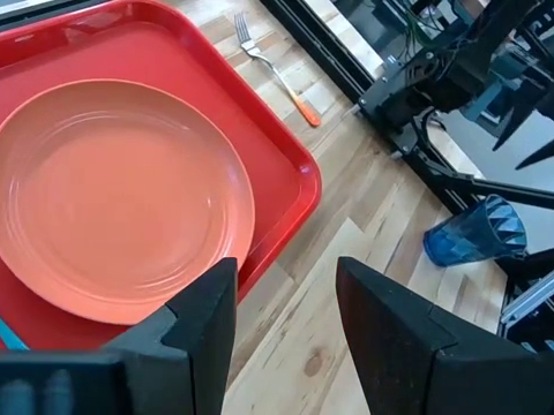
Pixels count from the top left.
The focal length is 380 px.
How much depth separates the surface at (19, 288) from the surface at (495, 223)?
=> by 25.8 centimeters
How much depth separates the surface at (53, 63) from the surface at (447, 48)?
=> by 16.8 centimeters
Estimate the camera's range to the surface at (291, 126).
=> 55.6 centimeters or so.
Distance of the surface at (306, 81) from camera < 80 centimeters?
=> yes
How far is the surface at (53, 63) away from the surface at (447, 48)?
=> My estimate is 52.3 centimeters.
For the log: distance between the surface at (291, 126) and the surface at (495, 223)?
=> It comes to 32.7 centimeters.
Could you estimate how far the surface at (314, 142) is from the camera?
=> Maybe 56.9 centimeters.
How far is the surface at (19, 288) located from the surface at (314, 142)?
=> Around 41.8 centimeters, point to point.
